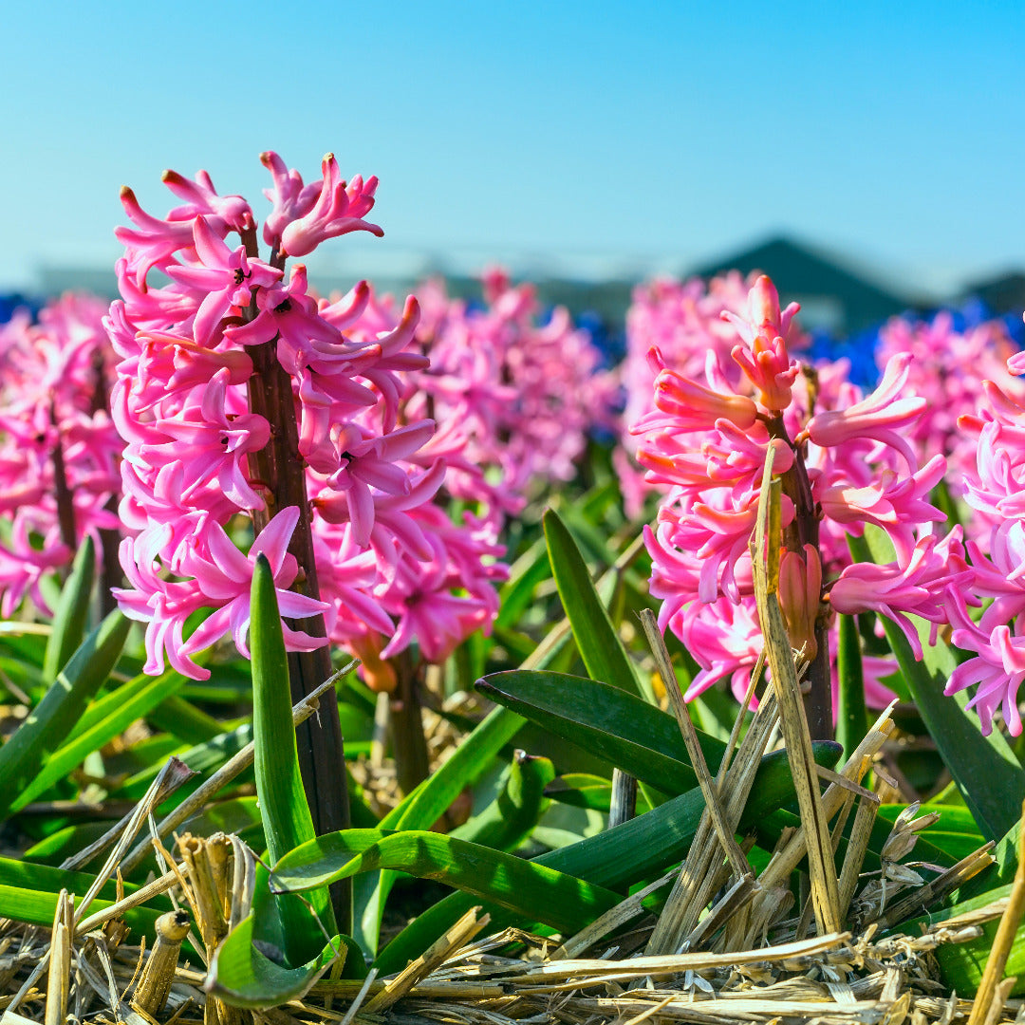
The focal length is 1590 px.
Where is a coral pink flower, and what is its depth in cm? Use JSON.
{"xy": [817, 495], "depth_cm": 45.5}
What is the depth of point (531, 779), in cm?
47.2
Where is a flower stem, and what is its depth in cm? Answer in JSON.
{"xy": [316, 661], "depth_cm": 45.9}
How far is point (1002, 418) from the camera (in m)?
0.44
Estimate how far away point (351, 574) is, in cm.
48.5
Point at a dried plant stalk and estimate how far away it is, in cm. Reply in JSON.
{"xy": [792, 708], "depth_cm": 40.6}
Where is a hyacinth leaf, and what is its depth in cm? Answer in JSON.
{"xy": [616, 852], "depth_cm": 43.8}
